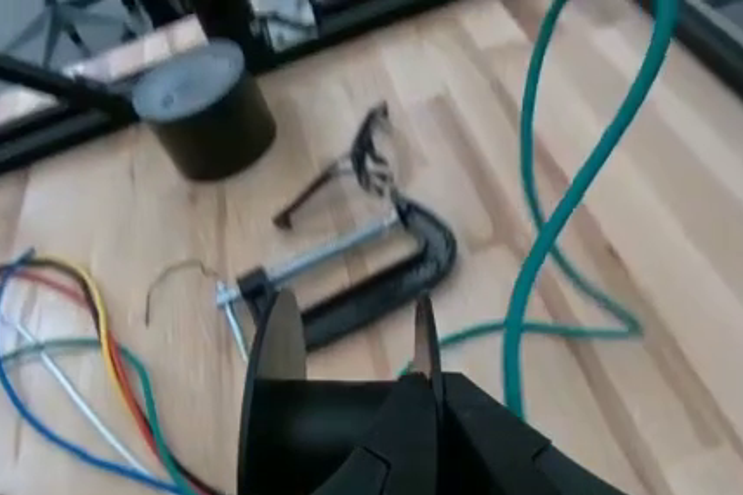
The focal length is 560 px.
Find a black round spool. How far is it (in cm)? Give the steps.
Pixel: (198, 103)
Edges: (177, 58), (235, 173)
Apparent span = sqrt((235 - 177)^2 + (173 - 58)^2) = 129 px
Real span: about 11.6 cm
Distance = focal length * real span / apparent span = 560 * 11.6 / 129 = 50.4 cm
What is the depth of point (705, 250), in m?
0.351
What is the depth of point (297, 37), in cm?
58.2
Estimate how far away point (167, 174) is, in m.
0.543
